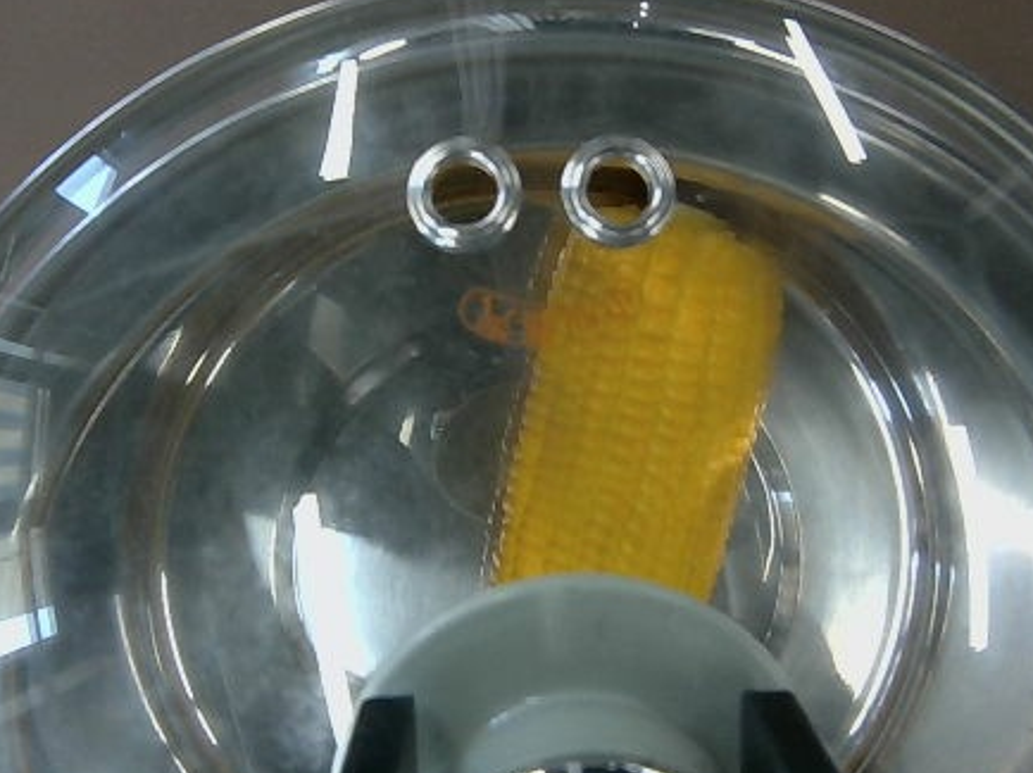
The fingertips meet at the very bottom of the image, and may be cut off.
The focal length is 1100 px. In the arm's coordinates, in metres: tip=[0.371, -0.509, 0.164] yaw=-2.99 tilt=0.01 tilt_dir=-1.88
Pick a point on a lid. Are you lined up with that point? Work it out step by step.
Lid: pixel (153, 372)
Going straight down, the gripper lands at: (576, 753)
Gap right in the image ≈ -0.076 m
Gap up in the image ≈ 0.051 m
Image right, in the arm's axes = (cos(yaw), sin(yaw)) = (cos(-2.99), sin(-2.99)) = (-0.989, -0.151)
Image up, in the arm's axes = (-sin(yaw), cos(yaw)) = (0.151, -0.989)
Move = gap right × image right + gap up × image up = -0.076 × (-0.989, -0.151) + 0.051 × (0.151, -0.989) = (0.083, -0.039) m
New position = tip + move = (0.371, -0.509) + (0.083, -0.039) = (0.454, -0.548) m
Length of the move = √(0.083² + (-0.039)²) = 0.092 m
Lined up (within 0.02 m)? 0.092 ≥ 0.02, so no
